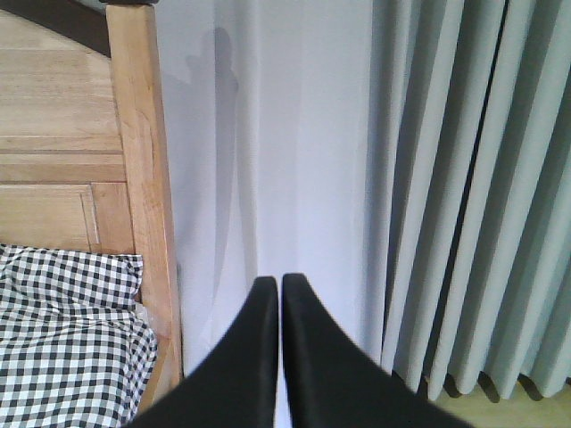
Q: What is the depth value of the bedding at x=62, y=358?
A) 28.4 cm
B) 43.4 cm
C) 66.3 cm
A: C
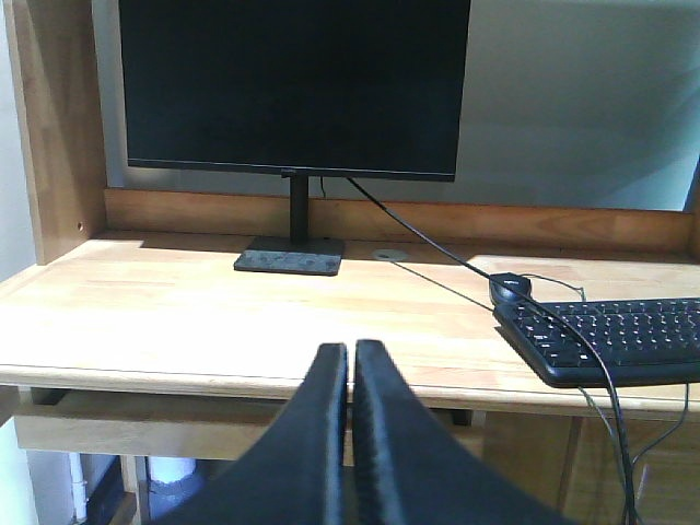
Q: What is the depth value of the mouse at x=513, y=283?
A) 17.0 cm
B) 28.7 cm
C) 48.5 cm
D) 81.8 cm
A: D
